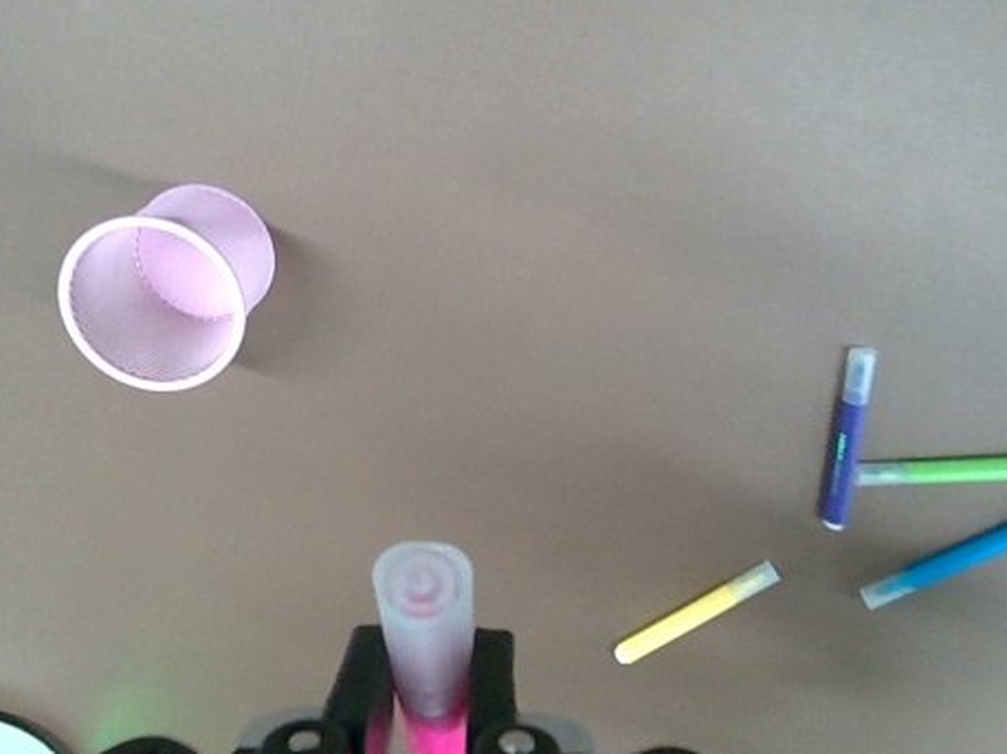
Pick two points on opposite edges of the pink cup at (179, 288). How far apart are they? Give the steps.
Actual size ≈ 12.3 cm
Edge pixels: (73, 342), (272, 242)
Apparent size = sqrt((272 - 73)^2 + (342 - 242)^2) = 223 px
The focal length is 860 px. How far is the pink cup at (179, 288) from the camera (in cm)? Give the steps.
Distance from the camera = focal length * actual size / apparent size = 860 * 12.3 / 223 = 47.4 cm
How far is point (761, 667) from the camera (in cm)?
64.9
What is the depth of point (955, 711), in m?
0.674
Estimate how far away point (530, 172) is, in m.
0.490
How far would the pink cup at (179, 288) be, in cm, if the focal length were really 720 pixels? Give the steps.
Distance from the camera = focal length * actual size / apparent size = 720 * 12.3 / 223 = 39.7 cm
